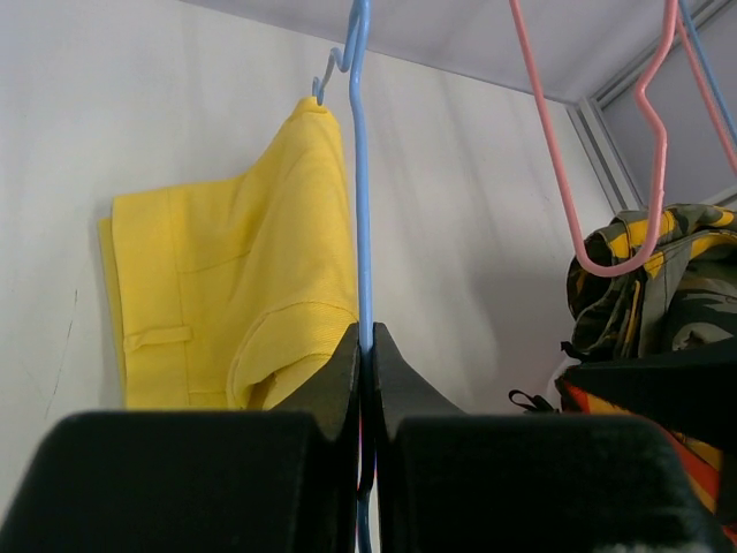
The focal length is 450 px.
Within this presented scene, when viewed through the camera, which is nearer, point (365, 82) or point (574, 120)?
point (365, 82)

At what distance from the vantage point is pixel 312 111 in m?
0.341

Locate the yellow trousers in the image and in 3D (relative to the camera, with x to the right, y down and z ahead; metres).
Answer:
(219, 312), at (-0.126, 0.027, 0.371)

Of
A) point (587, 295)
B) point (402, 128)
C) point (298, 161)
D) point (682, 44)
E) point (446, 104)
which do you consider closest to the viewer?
point (298, 161)

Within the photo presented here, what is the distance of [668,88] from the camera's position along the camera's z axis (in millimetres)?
789

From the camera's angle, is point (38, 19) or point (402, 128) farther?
point (402, 128)

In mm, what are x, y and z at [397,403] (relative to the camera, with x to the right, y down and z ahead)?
(5, 22, 82)

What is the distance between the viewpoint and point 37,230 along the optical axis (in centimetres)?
35.9

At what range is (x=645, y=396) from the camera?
0.224 meters

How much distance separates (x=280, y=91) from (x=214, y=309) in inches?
11.87

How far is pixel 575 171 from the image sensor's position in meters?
0.757

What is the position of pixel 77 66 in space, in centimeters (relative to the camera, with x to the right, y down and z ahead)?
(-28.8, -20.9, 43.5)

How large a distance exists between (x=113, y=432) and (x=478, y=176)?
2.120ft

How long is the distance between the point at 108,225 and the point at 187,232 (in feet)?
0.210

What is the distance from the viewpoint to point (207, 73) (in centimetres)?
50.2

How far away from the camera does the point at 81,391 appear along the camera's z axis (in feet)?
1.072

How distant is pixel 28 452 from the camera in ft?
0.984

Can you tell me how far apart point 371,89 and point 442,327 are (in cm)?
34.4
